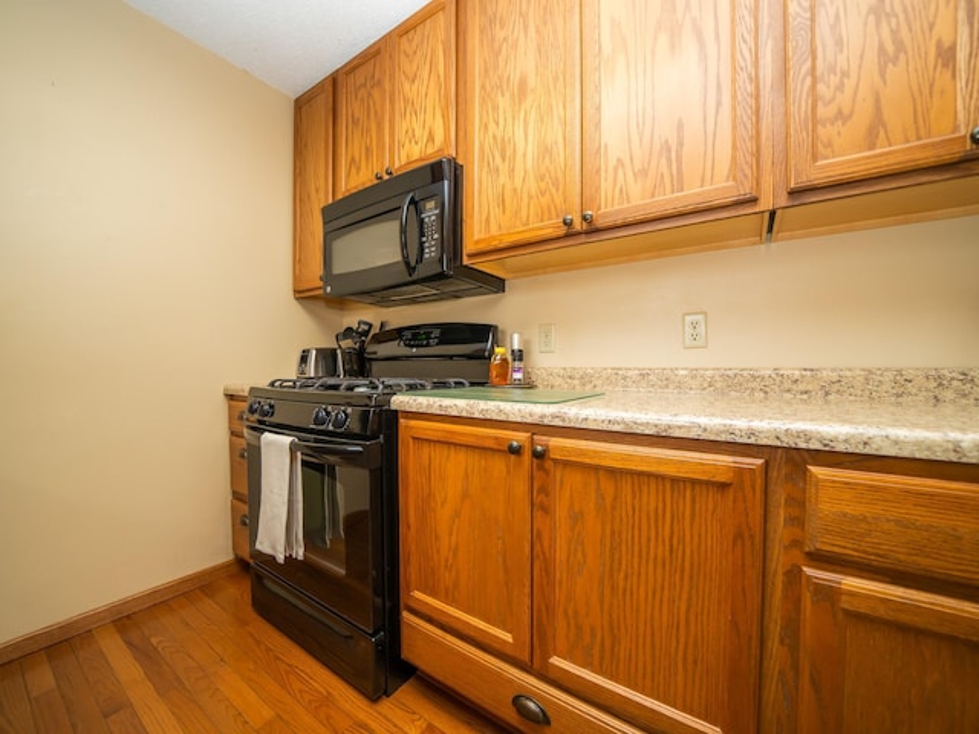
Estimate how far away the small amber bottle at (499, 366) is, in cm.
154.9
